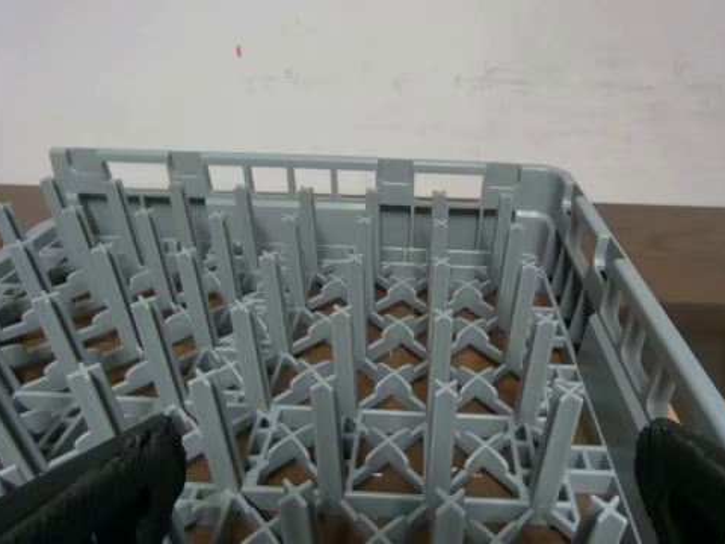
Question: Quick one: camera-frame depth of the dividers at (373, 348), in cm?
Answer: 34.7 centimetres

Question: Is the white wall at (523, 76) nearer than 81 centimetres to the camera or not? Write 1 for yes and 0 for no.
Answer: 1

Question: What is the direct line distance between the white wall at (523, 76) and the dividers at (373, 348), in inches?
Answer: 14.2 inches

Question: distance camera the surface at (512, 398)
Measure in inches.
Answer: 12.2 inches

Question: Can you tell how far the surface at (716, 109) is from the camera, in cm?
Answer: 51.5 centimetres

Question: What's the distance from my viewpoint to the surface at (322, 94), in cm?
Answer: 55.9 centimetres

